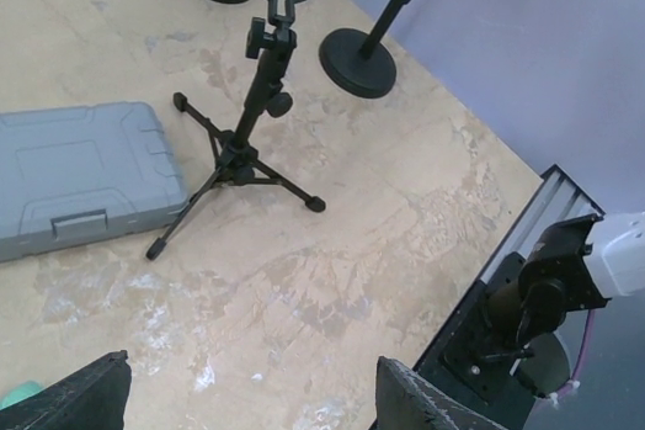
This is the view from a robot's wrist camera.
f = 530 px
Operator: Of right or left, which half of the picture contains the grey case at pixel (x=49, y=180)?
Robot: left
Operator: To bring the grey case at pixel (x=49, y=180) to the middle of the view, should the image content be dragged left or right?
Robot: right
